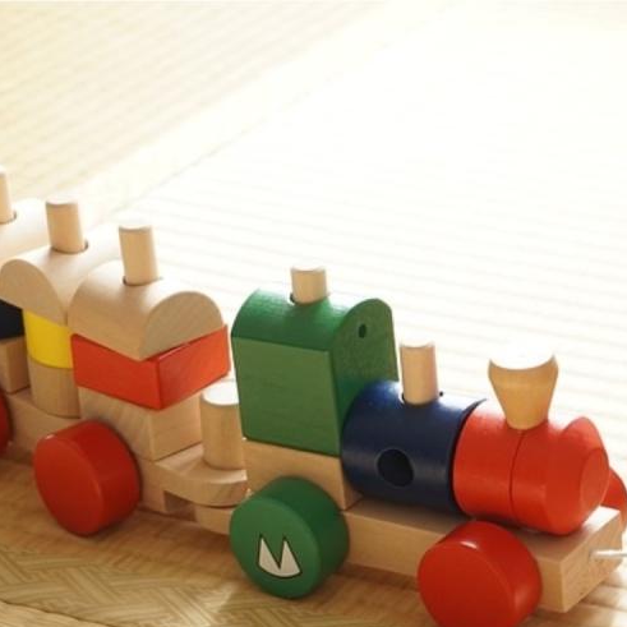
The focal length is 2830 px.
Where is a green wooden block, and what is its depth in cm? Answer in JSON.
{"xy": [308, 365], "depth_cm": 98.9}
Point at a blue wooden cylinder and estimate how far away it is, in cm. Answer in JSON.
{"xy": [402, 446], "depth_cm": 99.4}
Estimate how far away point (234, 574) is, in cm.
103.6
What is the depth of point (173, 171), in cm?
134.4
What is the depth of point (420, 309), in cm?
121.5
